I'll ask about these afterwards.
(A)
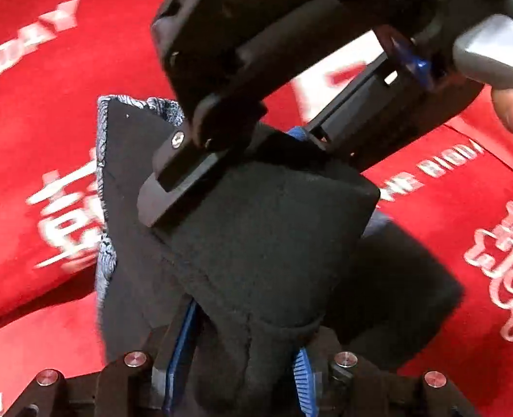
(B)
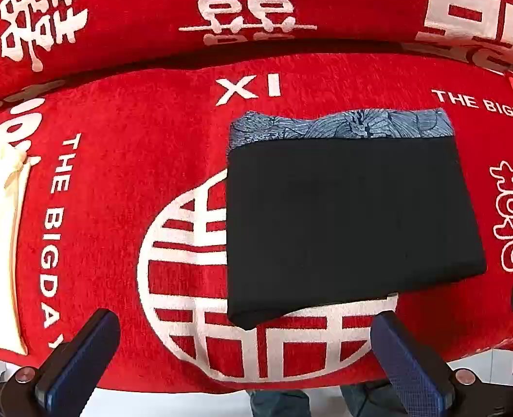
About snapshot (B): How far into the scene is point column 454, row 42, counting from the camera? 38.5 cm
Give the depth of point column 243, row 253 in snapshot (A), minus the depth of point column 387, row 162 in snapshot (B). -19.1 cm
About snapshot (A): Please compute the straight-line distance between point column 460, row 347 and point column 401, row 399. 21.4 cm
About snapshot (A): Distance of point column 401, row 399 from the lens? 6.2 cm
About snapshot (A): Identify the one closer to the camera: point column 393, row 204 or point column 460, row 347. Point column 460, row 347
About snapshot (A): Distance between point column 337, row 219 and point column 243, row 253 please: 3.1 cm
